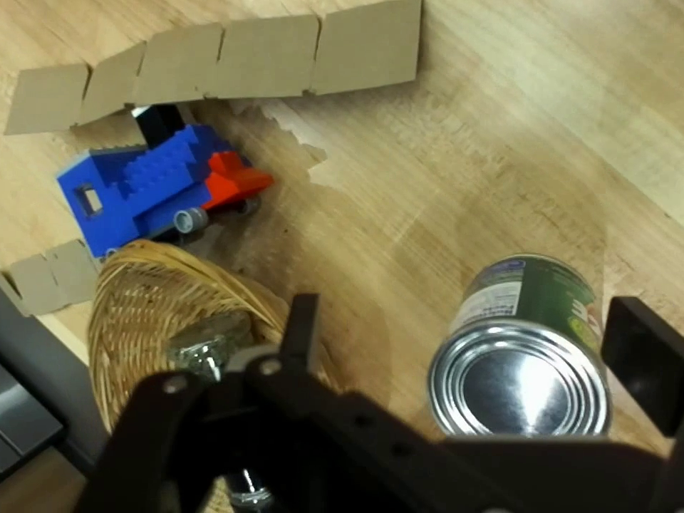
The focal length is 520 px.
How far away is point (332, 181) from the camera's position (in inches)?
10.95

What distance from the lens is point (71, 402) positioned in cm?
227.1

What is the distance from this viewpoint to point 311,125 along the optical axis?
0.272 meters

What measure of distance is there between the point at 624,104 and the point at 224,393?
0.194 metres

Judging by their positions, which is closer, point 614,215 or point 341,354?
point 614,215

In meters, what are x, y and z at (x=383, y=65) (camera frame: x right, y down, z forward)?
(0.018, -0.082, 0.225)

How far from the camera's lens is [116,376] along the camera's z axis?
12.98 inches

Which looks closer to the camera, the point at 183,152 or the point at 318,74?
the point at 318,74

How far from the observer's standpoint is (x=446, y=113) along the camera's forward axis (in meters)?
0.241

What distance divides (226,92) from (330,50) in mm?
54

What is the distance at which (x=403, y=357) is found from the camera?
0.296 m

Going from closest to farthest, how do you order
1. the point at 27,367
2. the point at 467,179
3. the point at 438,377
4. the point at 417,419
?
the point at 438,377
the point at 467,179
the point at 417,419
the point at 27,367

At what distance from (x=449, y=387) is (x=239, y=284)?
0.103m

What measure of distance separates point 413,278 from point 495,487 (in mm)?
206

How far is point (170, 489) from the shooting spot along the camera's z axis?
0.082 m

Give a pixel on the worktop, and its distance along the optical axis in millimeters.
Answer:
(516, 135), 231 millimeters

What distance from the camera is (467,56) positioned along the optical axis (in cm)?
22.9

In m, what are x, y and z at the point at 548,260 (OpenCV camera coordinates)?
(0.096, 0.002, 0.238)

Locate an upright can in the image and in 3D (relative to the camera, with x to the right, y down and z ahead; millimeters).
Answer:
(522, 349), at (64, 33, 182)
